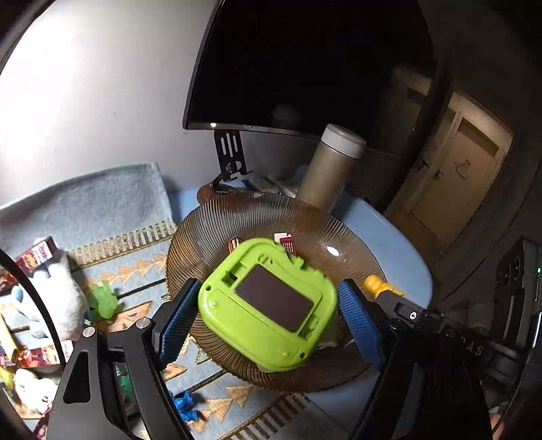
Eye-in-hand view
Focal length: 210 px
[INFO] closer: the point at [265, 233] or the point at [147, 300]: the point at [147, 300]
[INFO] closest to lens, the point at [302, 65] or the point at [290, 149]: the point at [302, 65]
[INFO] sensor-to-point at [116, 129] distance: 22 cm
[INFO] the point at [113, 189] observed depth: 23 cm
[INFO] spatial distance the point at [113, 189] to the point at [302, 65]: 31 cm
